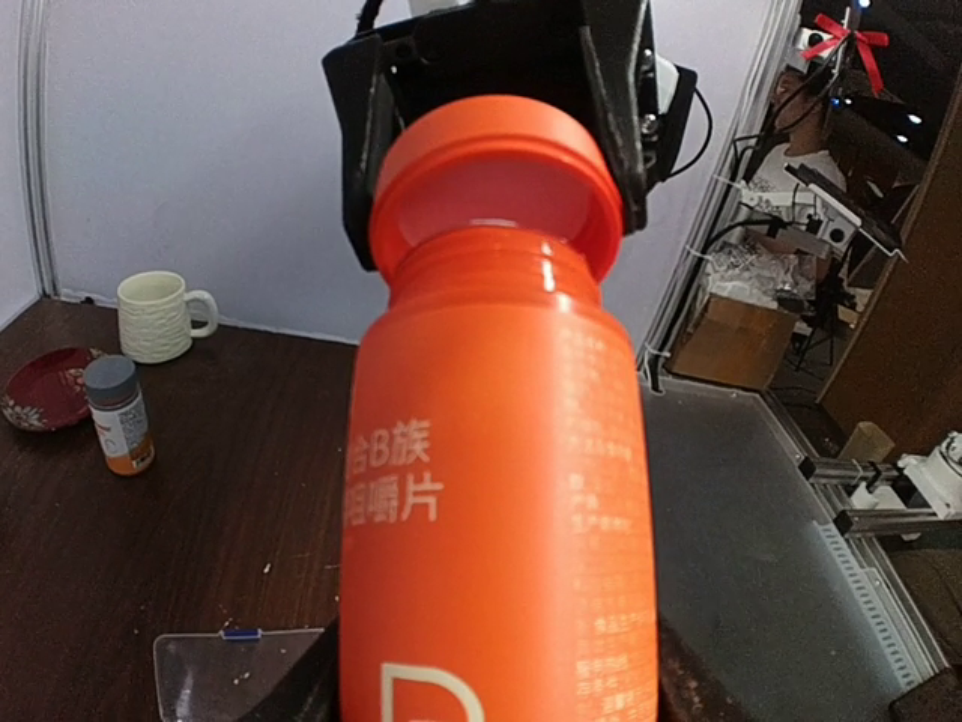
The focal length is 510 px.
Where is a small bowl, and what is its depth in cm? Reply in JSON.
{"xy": [57, 405], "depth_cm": 42.2}
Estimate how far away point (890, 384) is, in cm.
213.1
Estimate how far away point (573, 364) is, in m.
0.069
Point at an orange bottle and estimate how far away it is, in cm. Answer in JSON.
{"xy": [499, 560], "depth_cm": 5.7}
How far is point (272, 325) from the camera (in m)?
0.717
